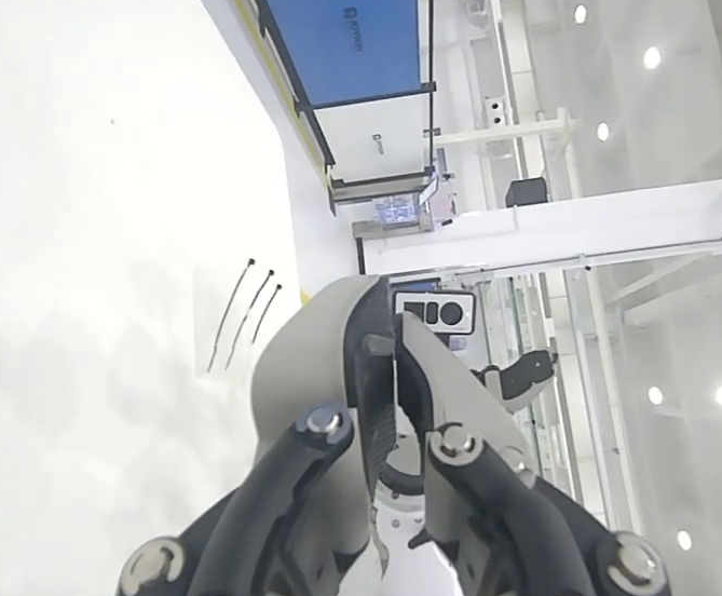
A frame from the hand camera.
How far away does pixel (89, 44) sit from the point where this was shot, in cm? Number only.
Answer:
28.8
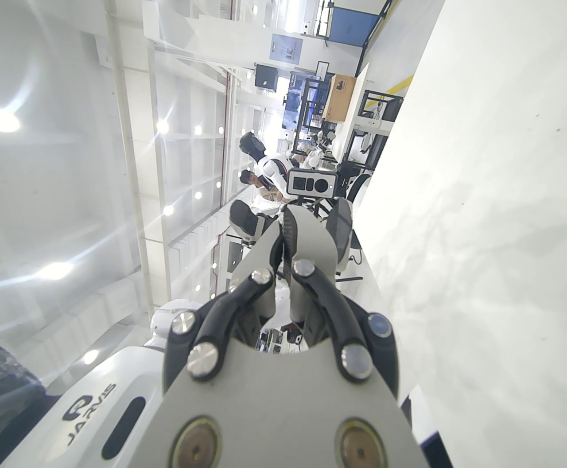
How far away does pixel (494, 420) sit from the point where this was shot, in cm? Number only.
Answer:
15.2
